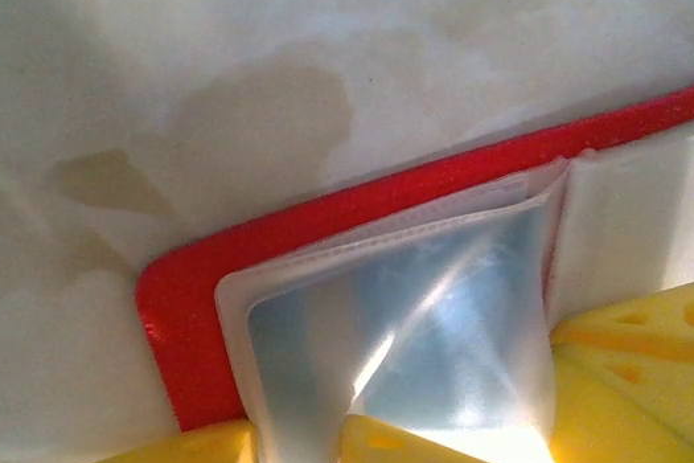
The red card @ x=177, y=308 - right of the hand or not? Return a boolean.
False
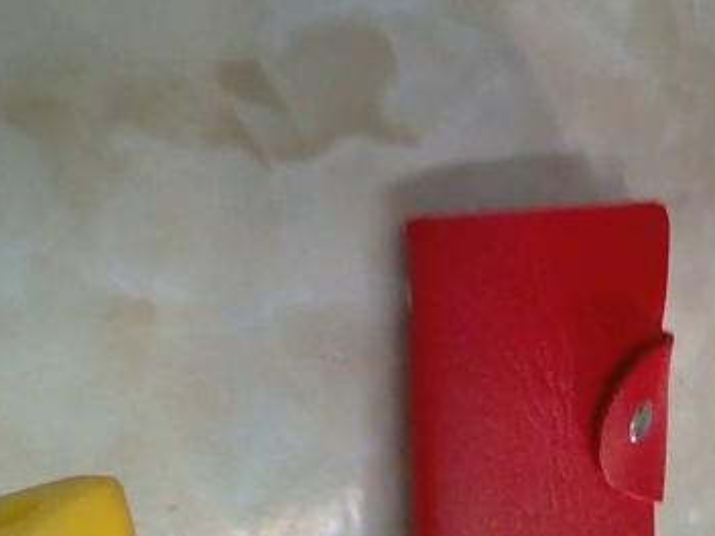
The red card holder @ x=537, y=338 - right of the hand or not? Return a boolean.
True
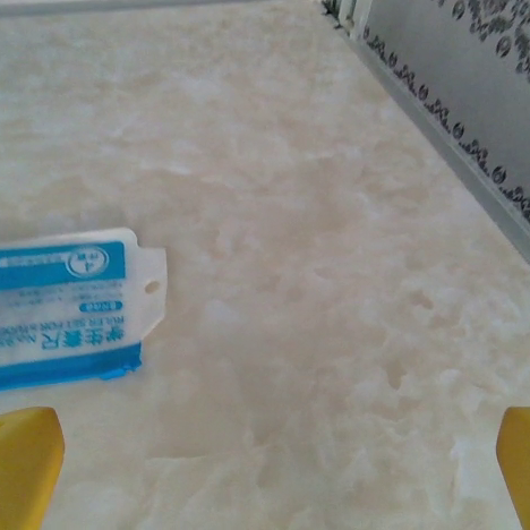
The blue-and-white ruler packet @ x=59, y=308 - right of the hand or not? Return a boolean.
False
